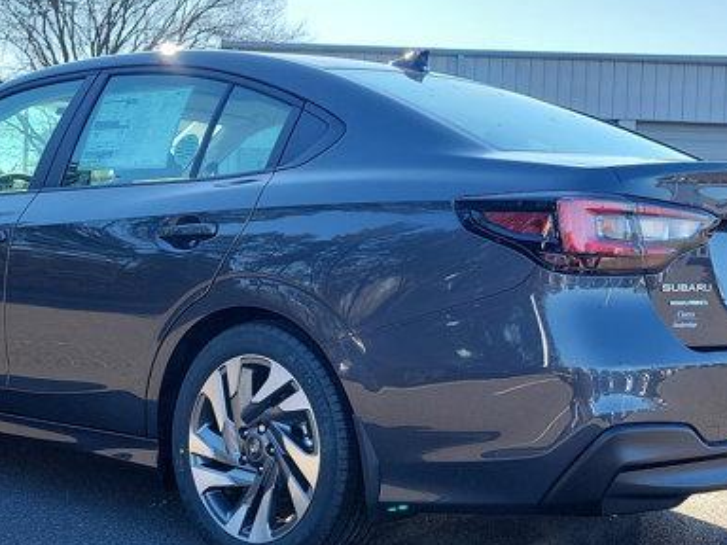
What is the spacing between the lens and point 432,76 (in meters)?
4.05

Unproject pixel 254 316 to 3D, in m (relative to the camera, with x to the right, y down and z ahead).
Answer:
(-0.33, 0.13, 3.36)

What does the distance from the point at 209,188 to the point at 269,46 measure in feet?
58.7

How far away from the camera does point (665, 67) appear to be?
23.0m

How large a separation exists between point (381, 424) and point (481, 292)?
46 cm

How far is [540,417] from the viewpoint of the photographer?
279 centimetres

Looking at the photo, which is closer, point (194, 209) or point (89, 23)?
point (194, 209)

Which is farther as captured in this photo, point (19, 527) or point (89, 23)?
point (89, 23)

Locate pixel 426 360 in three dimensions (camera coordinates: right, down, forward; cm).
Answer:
(16, 23, 294)

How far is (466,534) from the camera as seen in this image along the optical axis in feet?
12.5

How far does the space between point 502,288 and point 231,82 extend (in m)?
1.32

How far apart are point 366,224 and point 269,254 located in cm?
33

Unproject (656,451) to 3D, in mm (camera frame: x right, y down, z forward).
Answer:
(711, 436, 2799)

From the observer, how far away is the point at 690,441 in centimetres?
285

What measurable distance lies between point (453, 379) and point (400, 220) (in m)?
0.45

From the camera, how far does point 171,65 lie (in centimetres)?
388

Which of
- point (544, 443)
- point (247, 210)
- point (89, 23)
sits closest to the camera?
point (544, 443)

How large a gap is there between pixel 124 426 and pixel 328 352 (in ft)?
2.97

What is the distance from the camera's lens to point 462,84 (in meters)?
4.12

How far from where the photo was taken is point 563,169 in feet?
9.47

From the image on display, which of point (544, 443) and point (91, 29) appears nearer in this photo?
point (544, 443)

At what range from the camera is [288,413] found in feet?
10.6

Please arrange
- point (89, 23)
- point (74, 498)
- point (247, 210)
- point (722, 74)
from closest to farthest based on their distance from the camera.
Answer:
point (247, 210) → point (74, 498) → point (722, 74) → point (89, 23)
